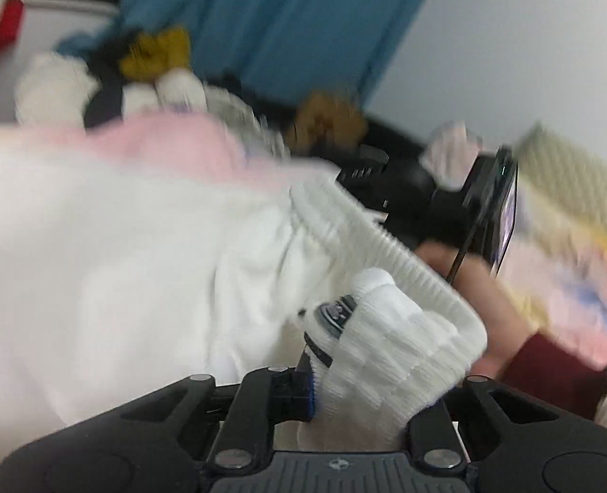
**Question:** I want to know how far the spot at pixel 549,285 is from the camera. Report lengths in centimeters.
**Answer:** 58.6 cm.

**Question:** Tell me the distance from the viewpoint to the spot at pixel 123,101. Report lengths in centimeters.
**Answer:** 87.1 cm or so.

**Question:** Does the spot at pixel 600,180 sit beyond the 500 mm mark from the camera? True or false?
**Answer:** true

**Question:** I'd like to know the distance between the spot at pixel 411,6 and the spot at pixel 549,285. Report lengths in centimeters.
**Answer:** Around 174.8 cm.

